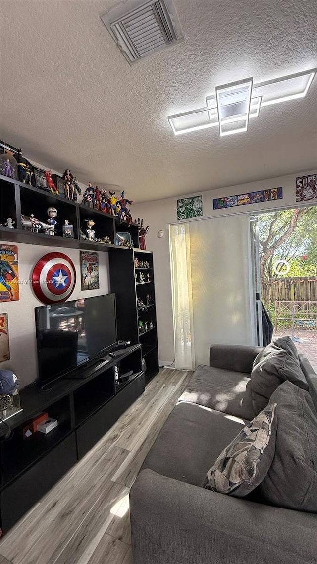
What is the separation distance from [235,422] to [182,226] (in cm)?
244

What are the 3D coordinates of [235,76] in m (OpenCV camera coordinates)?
(0.44, -1.18, 1.30)

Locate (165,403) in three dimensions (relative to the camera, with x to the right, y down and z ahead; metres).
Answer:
(0.08, 1.31, 2.45)

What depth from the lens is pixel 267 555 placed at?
26.8 inches

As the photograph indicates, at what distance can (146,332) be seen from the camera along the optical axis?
320 cm

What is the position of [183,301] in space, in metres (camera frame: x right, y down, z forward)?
(0.36, 0.28, 3.29)

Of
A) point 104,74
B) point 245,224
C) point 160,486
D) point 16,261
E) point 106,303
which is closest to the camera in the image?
point 160,486

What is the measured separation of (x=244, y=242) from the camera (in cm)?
291

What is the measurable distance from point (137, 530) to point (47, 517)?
84 cm

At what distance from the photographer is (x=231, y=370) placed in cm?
229

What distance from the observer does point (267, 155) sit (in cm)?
220

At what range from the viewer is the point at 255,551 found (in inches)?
27.3

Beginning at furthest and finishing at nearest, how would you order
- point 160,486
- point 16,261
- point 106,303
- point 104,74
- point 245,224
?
point 245,224, point 106,303, point 16,261, point 104,74, point 160,486

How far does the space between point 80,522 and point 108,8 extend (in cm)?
252

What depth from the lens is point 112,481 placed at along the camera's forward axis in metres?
1.54

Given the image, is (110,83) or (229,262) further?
(229,262)

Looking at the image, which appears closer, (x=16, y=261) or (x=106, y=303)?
(x=16, y=261)

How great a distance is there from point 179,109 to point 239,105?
401 millimetres

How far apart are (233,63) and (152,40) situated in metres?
0.46

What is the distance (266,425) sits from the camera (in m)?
0.93

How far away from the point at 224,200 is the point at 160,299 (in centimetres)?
164

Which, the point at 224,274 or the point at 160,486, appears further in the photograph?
the point at 224,274

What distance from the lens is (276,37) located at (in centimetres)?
108
